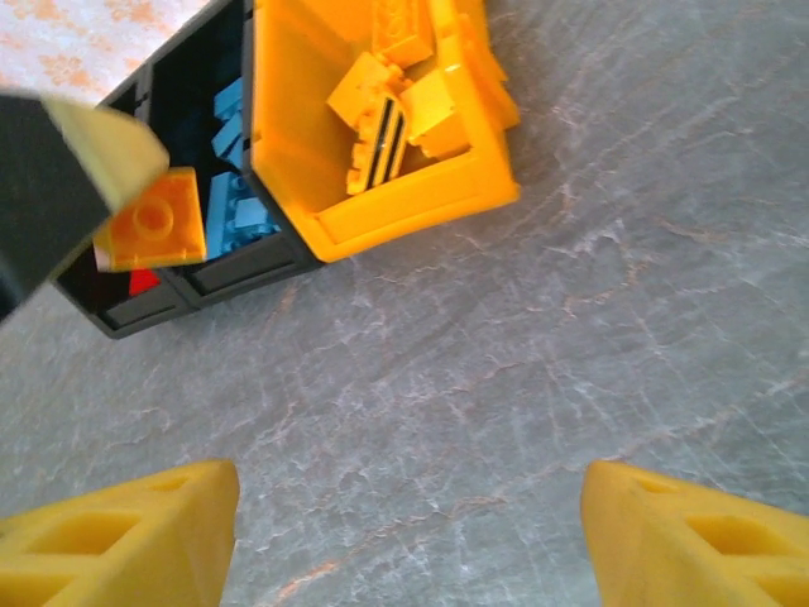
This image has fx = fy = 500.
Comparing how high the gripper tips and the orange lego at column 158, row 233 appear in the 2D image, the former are lower.
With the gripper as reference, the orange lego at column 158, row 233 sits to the left.
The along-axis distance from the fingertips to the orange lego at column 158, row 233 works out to 4.0 inches.
